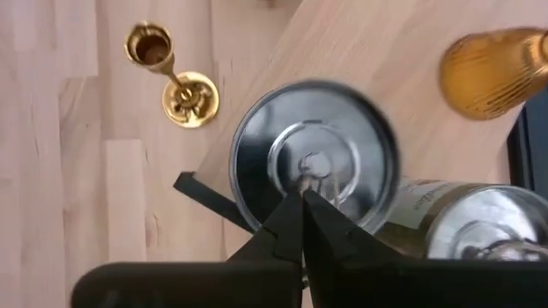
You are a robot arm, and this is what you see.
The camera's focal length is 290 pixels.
### Quick check: how far is pixel (387, 175) from the labelled silver cylinder @ (470, 218)?
approx 4.2 centimetres

### Is the labelled silver cylinder @ (470, 218) nearer than 24 centimetres to the camera or not?
Yes

### How far away does pixel (114, 109) sit from the point where this was shot?
Approximately 34.0 centimetres.

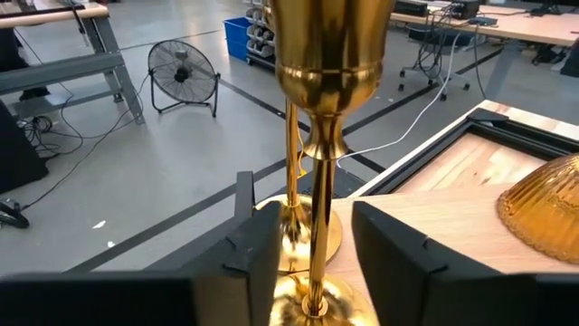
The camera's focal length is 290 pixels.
### Quick check: how far is the brass candlestick @ (321, 208) from pixel (162, 175)?
approx 194.3 centimetres

### Is the brass candlestick @ (321, 208) nearer than 20 centimetres to the camera or not?
Yes

### How far away does pixel (426, 26) sit from the point where this was shot?
Approximately 180.3 centimetres.

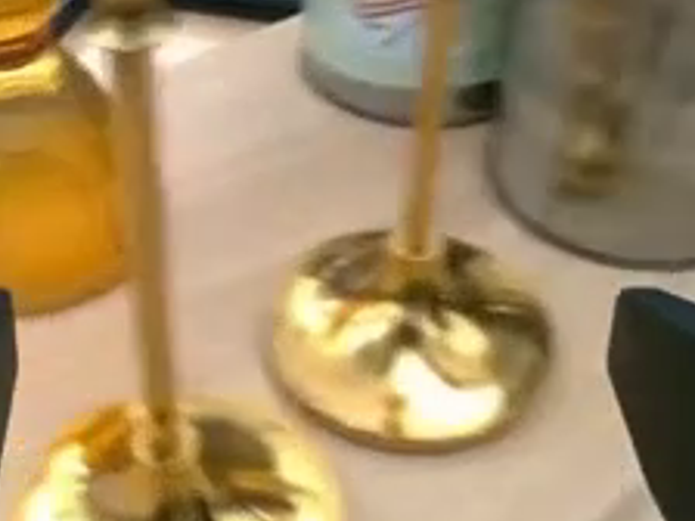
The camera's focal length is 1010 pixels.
### Quick check: how far is pixel (178, 35) from pixel (271, 494)?
approx 47.5 centimetres

### Is pixel (178, 35) nearer than 90 centimetres to the camera or not?
Yes

### How far away does pixel (690, 128) sit from the point where this was shot?
Approximately 24.1 centimetres.

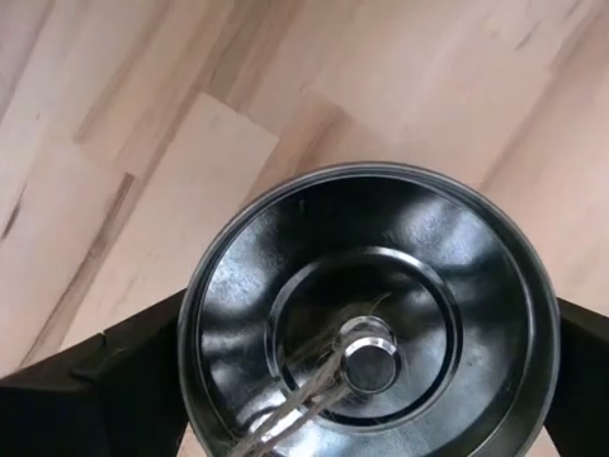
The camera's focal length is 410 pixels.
### Quick check: how far is pixel (145, 244) from the grey tin @ (367, 321)?
approx 15.2 centimetres

### Is the grey tin @ (367, 321) nearer than 20 centimetres to the camera or not?
Yes

### How far away does pixel (405, 51) sit from the point where this was shot?
Approximately 18.6 centimetres.

